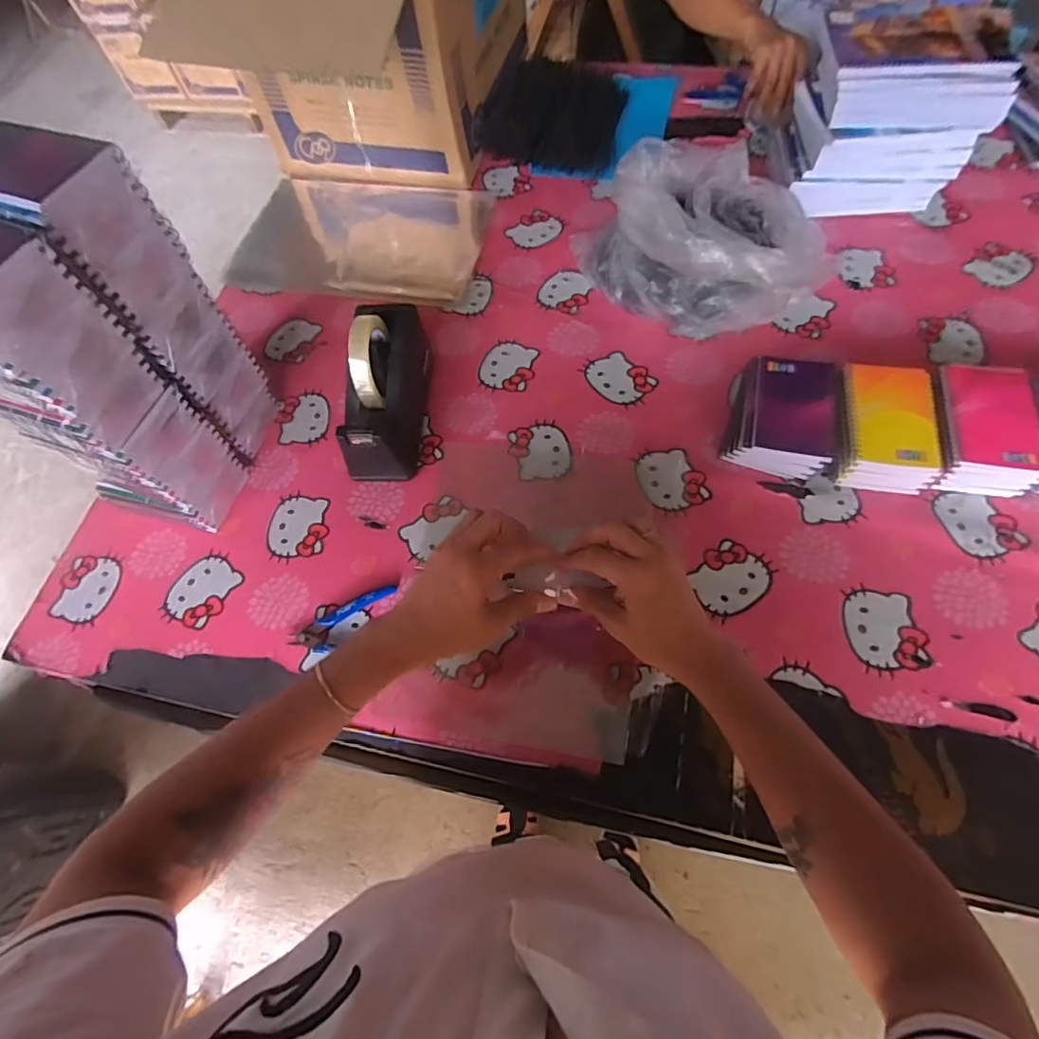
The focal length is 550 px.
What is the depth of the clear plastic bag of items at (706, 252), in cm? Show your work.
Edges: (578, 259), (834, 260)
Real span ≈ 32.9 cm
Span in the image = sqrt((834 - 578)^2 + (260 - 259)^2) = 256 px
Distance from the camera = focal length * real span / span in the image = 550 * 32.9 / 256 = 70.7 cm
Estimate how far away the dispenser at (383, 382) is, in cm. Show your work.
Edges: (395, 304), (374, 481)
Real span ≈ 20.9 cm
Span in the image = sqrt((395 - 374)^2 + (481 - 304)^2) = 178 px
Distance from the camera = focal length * real span / span in the image = 550 * 20.9 / 178 = 64.6 cm
